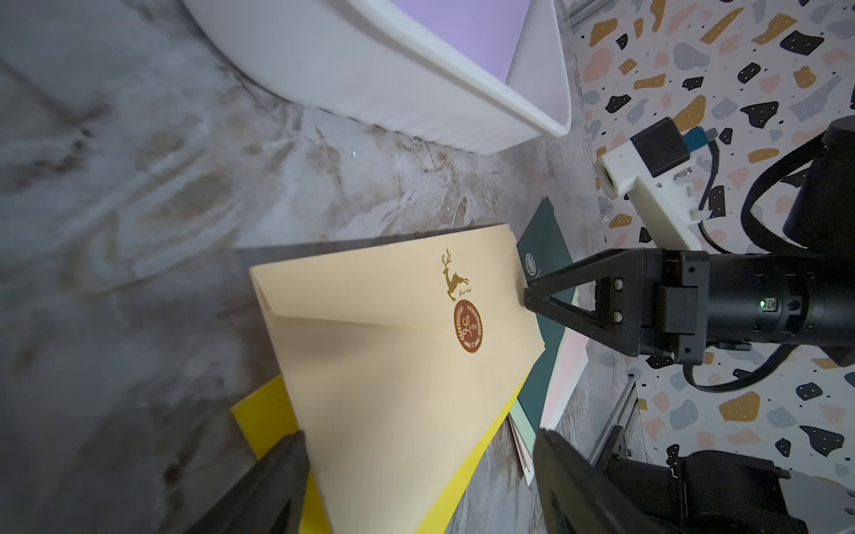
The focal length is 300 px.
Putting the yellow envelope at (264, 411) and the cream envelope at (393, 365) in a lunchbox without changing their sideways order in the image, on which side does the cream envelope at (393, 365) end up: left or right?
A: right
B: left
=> A: right
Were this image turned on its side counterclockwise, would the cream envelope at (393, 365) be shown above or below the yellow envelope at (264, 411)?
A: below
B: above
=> B: above
